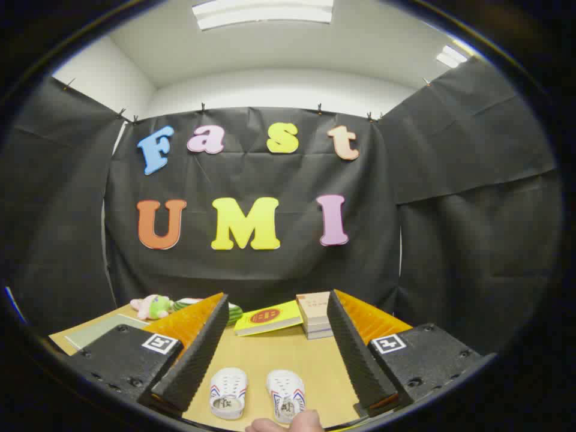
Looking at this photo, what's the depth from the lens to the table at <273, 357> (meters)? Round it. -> 0.47 meters.
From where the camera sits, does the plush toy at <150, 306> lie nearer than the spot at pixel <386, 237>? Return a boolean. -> True
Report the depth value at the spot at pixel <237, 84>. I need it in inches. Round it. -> 51 inches.
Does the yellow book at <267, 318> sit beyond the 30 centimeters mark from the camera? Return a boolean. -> True
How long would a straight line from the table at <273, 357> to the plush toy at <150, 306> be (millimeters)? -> 583 millimeters.
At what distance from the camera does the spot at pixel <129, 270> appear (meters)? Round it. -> 0.89 meters.
